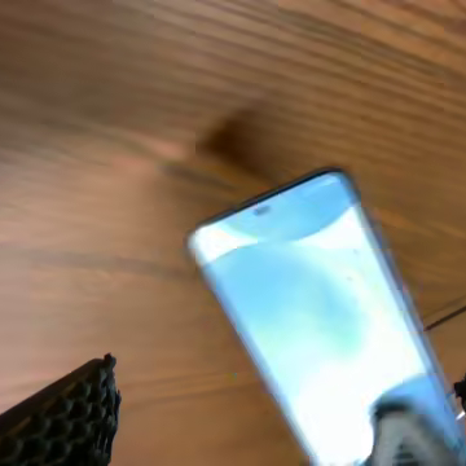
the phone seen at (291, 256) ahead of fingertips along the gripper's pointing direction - 8 centimeters.
